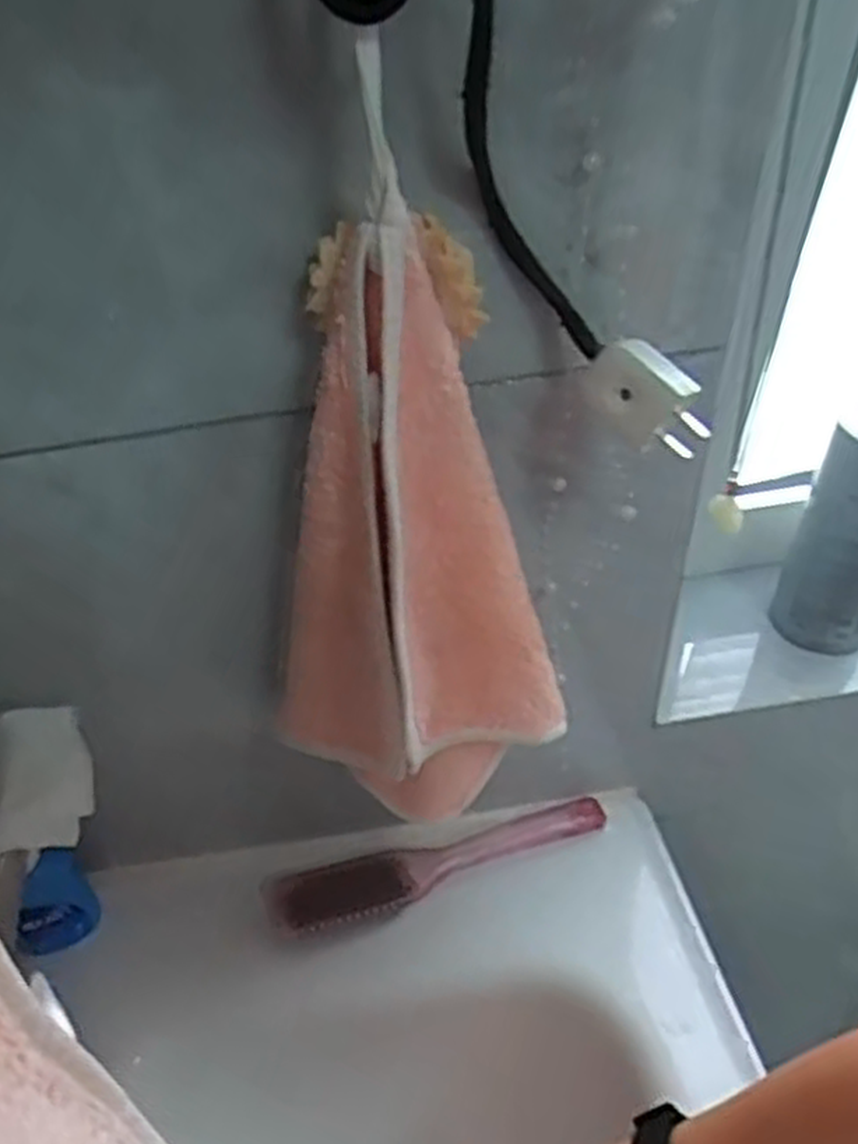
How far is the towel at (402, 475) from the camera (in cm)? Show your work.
Edge pixels: (321, 245), (483, 790)
Real size ≈ 26.0 cm
Apparent size = sqrt((483 - 321)^2 + (790 - 245)^2) = 569 px
Focal length ≈ 950 px
Distance from the camera = focal length * real size / apparent size = 950 * 26.0 / 569 = 43.4 cm
